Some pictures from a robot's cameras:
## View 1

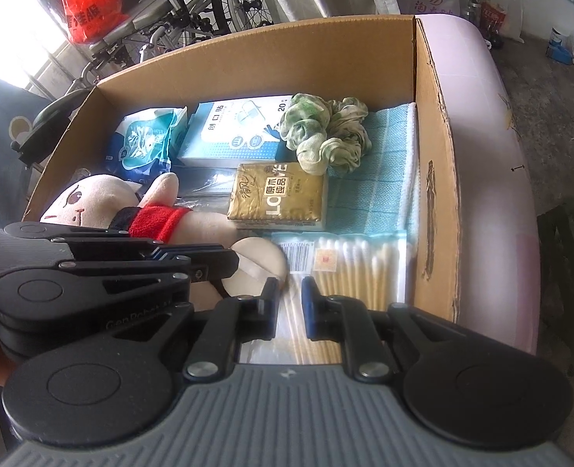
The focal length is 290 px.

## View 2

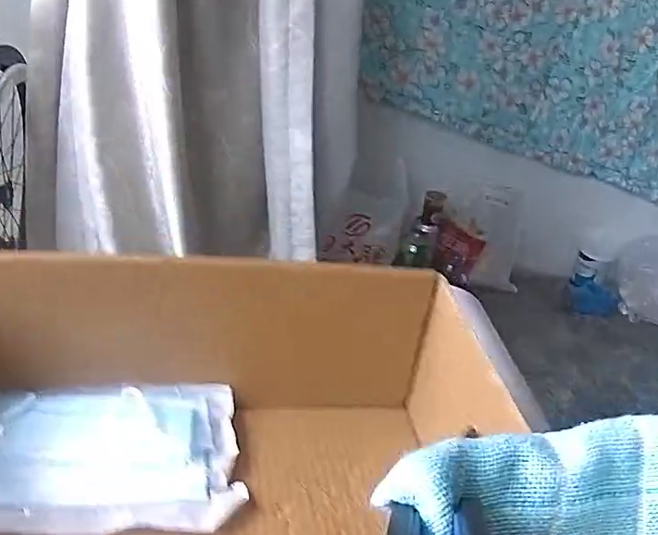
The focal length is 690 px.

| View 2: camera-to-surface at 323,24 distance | 0.85 m. |
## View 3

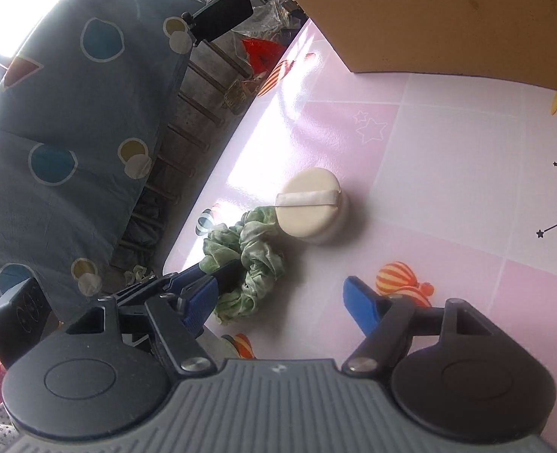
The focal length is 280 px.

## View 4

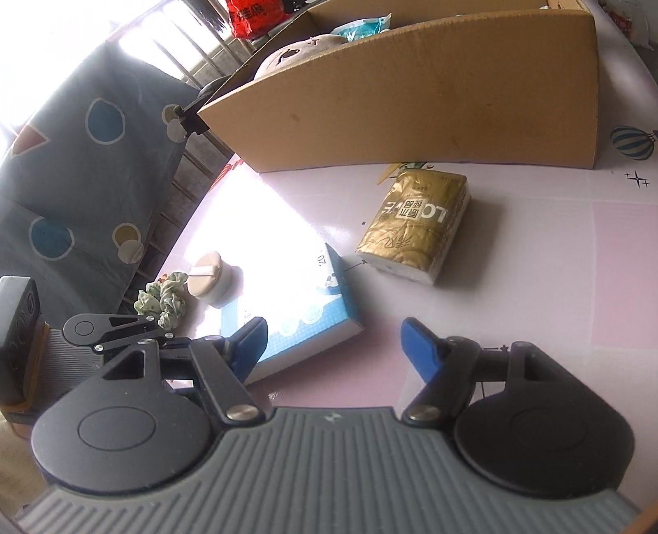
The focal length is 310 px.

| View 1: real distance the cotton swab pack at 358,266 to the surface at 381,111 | 0.14 m. |
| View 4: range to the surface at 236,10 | 0.92 m. |
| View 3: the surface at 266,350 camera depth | 0.25 m. |
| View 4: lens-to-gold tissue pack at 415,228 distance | 0.18 m. |
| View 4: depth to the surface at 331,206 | 0.29 m. |
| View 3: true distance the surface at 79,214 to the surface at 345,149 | 1.30 m. |
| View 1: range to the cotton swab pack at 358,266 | 0.19 m. |
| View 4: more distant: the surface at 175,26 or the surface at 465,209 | The surface at 175,26. |
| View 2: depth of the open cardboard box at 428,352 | 0.47 m. |
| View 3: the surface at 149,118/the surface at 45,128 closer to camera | The surface at 45,128. |
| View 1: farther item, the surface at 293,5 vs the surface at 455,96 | The surface at 293,5. |
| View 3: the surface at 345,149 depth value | 0.25 m. |
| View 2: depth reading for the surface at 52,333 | 0.43 m. |
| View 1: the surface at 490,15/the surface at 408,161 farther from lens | The surface at 490,15. |
